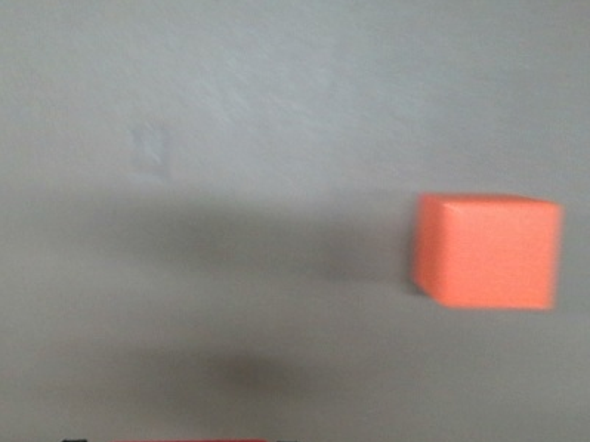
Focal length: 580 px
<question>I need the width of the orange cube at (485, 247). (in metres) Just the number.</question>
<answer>0.065</answer>
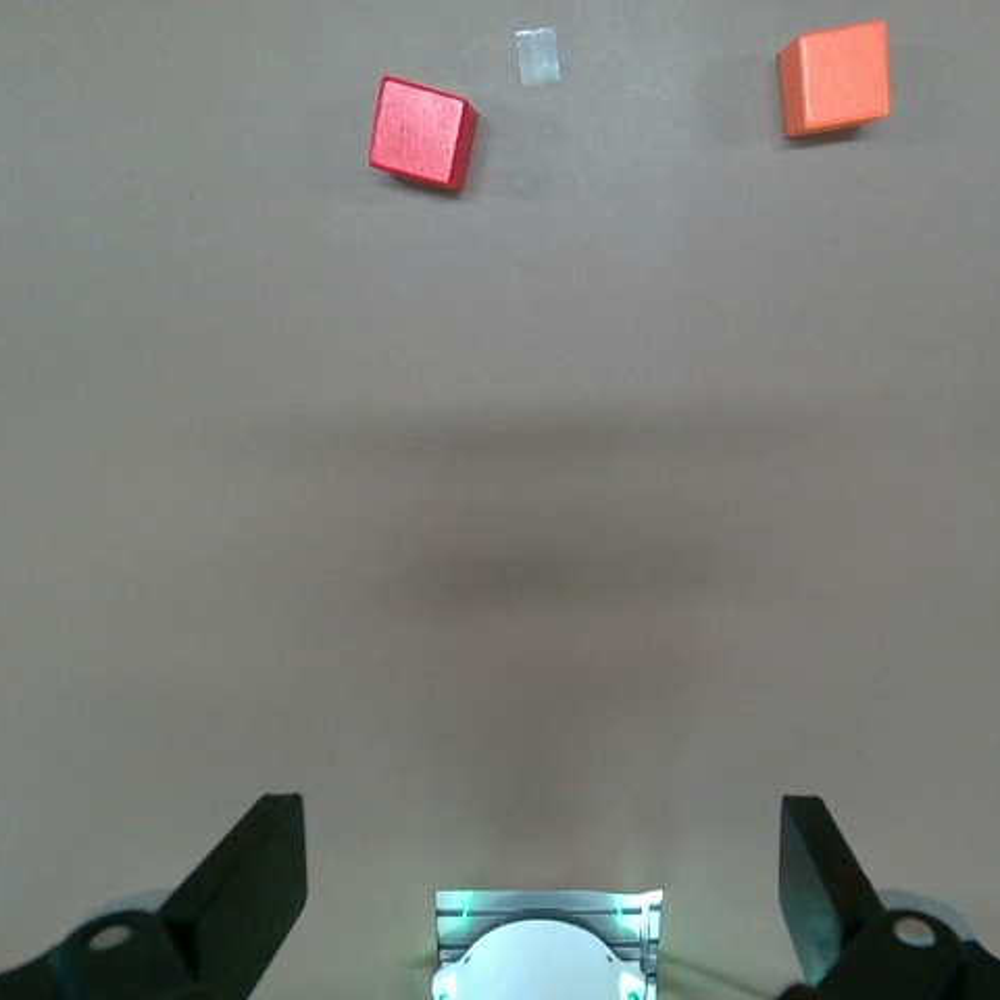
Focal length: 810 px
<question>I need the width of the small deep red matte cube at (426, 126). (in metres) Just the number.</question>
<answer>0.056</answer>
